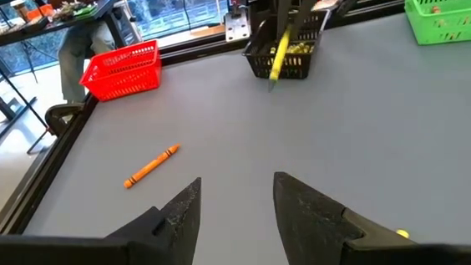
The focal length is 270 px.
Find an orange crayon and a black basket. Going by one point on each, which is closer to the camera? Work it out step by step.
Orange crayon: at (138, 176), depth ≈ 35.2 cm
Black basket: at (296, 68), depth ≈ 42.1 cm
Comparison: 35.2 < 42.1
Closer: orange crayon
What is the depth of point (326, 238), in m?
0.06
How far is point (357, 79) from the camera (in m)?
0.40
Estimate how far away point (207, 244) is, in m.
0.27
